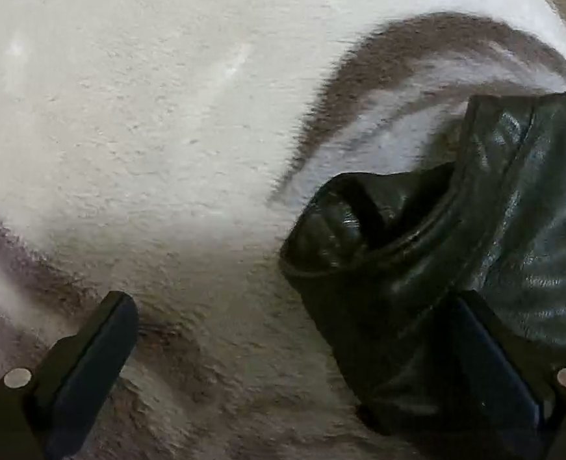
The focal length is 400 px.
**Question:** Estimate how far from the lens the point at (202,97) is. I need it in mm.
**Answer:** 136 millimetres

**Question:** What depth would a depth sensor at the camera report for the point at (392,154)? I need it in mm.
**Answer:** 138 millimetres

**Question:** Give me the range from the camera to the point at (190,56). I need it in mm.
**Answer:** 138 millimetres

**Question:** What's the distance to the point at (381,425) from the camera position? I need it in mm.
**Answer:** 123 millimetres

